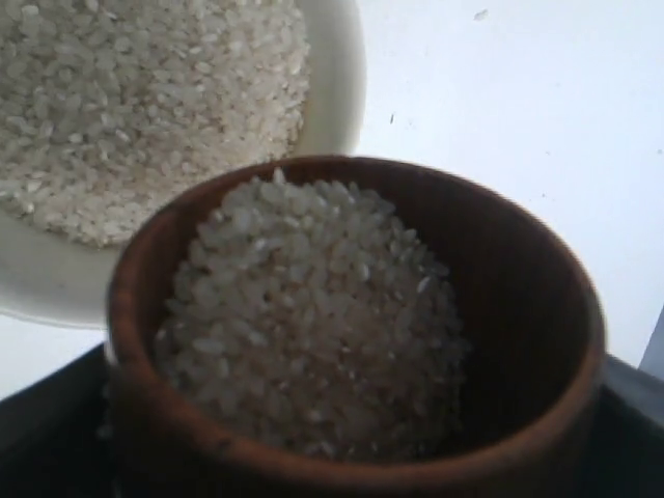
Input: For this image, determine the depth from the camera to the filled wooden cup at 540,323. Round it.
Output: It's 4 inches away.
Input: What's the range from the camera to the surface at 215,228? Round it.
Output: About 4 inches.
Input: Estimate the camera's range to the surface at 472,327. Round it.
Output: 4 inches.
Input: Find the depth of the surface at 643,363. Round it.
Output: About 19 inches.
